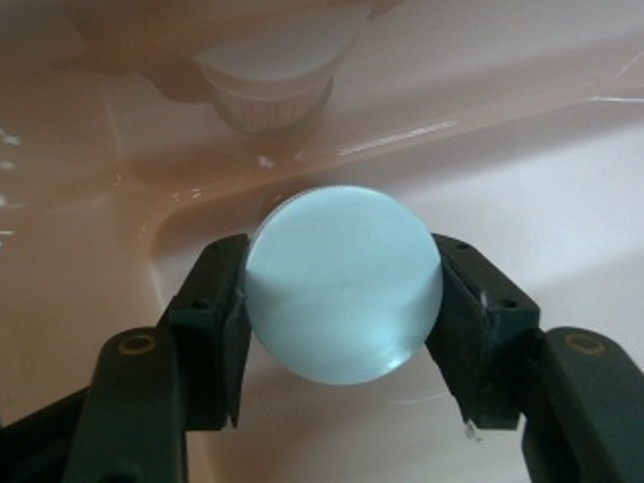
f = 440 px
Query: How far back from the lens is the surface at (141, 188)? Roughly is fine. Write numbers in words.
Result: Fourteen centimetres.
Query: what's the real distance the surface at (232, 359) to the surface at (403, 65)
Roughly is fine. Write numbers in words.
Result: Eleven centimetres.
Query: Need the closer of the surface at (232, 359) and the surface at (411, 139) to the camera.
Result: The surface at (232, 359).
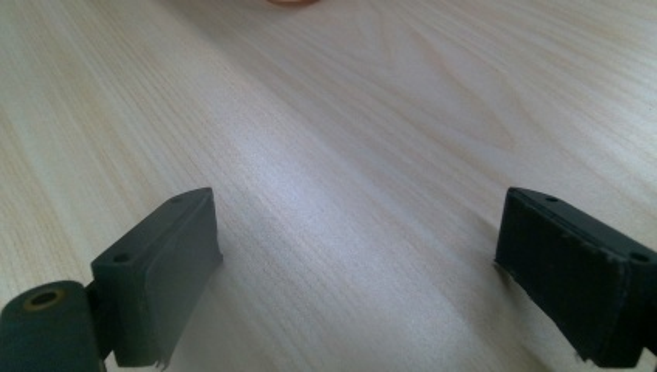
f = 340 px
Query: How far back from the lens is the surface at (482, 341)? Roughly is fine. Write numbers in words.
Result: Nine centimetres.
Query: what's the real distance the surface at (482, 341) to the surface at (230, 191)
Roughly is fine. Write numbers in words.
Result: Nine centimetres.
Query: Need the closer of the surface at (230, 191) and the surface at (439, 340) to the camera.
Result: The surface at (439, 340).
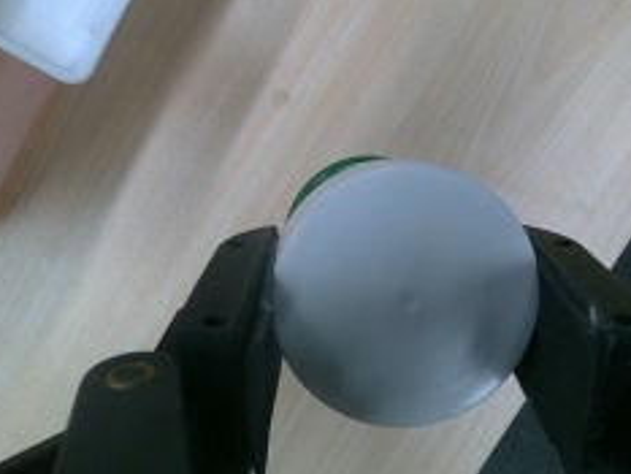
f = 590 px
Query: How far back from the lens is the surface at (551, 193)? Roughly is fine. Write numbers in words.
Result: Twenty-three centimetres.
Query: what's the real distance the surface at (551, 193) to the surface at (296, 50)
Roughly is fine. Write numbers in words.
Result: Eleven centimetres.
Query: Need the closer of the surface at (461, 467) and the surface at (47, 264) to the camera.
Result: The surface at (47, 264).
